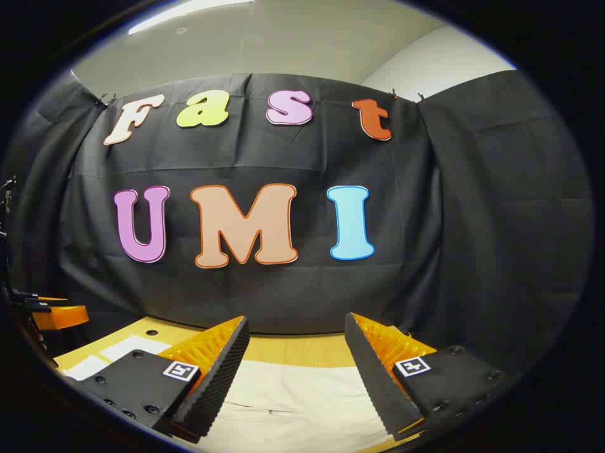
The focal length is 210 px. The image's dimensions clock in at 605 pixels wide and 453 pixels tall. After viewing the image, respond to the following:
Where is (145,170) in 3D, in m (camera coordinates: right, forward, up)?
(-0.583, 0.559, 0.243)

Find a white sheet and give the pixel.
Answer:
(124, 348)

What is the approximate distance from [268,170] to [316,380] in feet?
2.404

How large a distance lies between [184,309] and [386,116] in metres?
1.304

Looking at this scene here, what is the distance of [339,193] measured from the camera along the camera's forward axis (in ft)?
2.240

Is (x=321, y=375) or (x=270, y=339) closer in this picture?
(x=321, y=375)

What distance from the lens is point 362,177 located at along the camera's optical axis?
2.376 ft

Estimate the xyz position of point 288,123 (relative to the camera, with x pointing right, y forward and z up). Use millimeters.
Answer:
(-53, 711, 468)

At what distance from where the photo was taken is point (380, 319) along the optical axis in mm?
692

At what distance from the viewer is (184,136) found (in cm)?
61.2

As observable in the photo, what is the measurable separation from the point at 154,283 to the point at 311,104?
1039 millimetres

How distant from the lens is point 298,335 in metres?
0.635

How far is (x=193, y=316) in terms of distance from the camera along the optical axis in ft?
1.914

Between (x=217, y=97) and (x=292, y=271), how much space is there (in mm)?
895

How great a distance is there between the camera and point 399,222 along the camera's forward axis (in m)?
0.711

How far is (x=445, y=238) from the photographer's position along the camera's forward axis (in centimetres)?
72.1
